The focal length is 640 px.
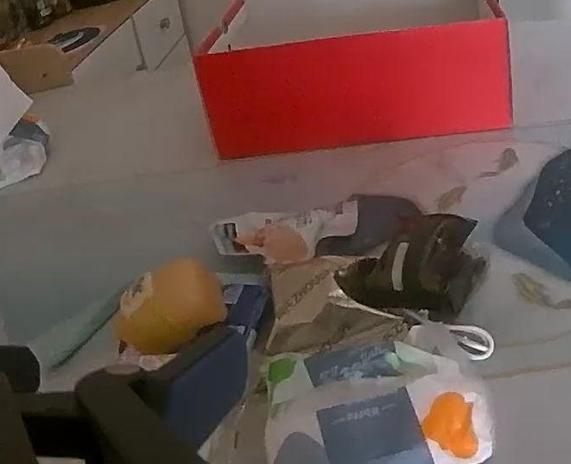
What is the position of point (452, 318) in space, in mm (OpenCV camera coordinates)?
(98, 52, 372)

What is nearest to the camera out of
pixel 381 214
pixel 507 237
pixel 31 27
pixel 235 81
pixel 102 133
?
pixel 507 237

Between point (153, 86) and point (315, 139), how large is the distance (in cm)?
34.6

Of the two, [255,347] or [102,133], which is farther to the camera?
[102,133]

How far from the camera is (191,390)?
4.27 inches

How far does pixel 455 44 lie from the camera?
509 millimetres

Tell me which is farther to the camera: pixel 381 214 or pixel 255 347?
pixel 381 214

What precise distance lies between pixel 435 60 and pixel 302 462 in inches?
14.43

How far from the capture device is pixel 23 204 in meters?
0.637

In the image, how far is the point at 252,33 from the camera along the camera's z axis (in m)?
0.734

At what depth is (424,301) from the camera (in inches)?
13.79

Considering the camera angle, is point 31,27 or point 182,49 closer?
point 31,27

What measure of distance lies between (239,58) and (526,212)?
0.908 feet

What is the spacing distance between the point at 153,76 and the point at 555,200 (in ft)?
1.994

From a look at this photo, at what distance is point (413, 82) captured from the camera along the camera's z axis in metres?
0.538

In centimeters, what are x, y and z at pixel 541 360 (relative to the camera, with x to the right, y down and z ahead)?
(14.1, 7.5, 33.6)

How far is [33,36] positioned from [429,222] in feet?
3.477

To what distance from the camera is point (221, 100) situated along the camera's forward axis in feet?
1.885

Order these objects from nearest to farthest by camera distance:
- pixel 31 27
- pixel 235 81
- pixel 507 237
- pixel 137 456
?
pixel 137 456 → pixel 507 237 → pixel 235 81 → pixel 31 27

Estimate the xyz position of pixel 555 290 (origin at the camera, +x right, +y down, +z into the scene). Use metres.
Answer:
(0.168, 0.039, 0.377)

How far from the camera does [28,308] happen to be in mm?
488

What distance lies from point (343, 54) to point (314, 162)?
0.334 feet

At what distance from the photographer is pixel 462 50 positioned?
0.511 metres
